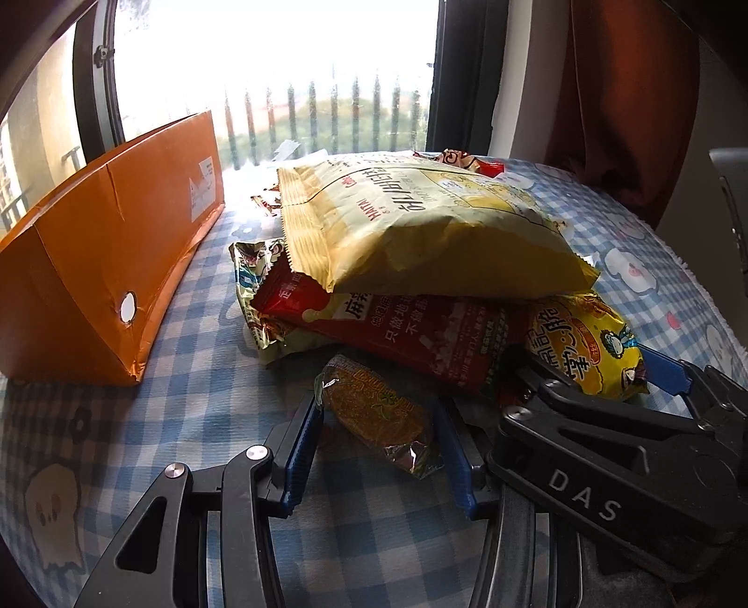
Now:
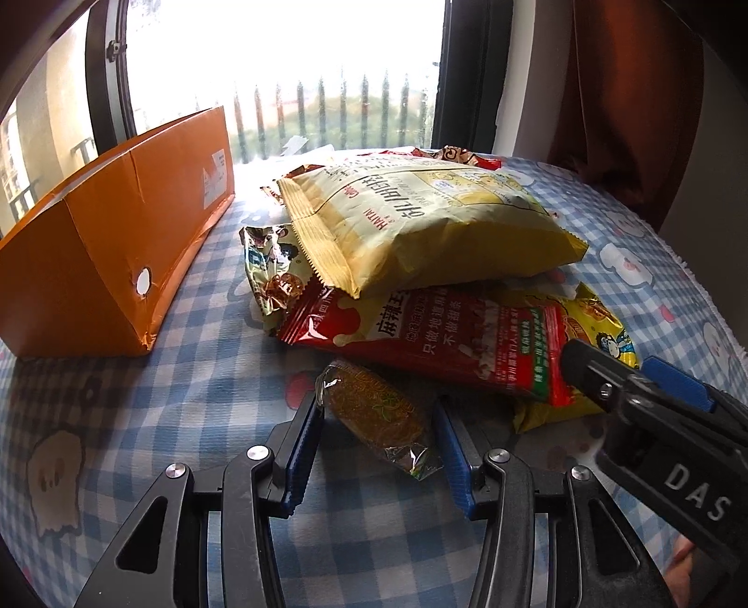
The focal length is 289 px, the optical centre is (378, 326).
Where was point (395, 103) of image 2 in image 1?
[386, 105]
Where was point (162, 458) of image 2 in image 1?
hidden
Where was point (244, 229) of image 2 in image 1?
[234, 246]
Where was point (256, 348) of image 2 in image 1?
[252, 380]
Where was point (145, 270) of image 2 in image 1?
[129, 295]
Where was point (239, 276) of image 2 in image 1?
[230, 296]
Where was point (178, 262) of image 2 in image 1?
[165, 282]
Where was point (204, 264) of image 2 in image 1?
[193, 282]
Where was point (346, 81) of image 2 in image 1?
[338, 83]
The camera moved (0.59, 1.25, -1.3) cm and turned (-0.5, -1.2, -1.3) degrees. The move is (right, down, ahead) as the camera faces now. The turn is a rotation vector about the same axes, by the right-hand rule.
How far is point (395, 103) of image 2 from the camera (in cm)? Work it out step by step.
Same point in image 1: (386, 105)
Lens distortion: too large to triangulate
Depth ≈ 49.7 cm
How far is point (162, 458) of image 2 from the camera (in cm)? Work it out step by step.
Same point in image 1: hidden, so can't triangulate
Depth ≈ 10.2 cm
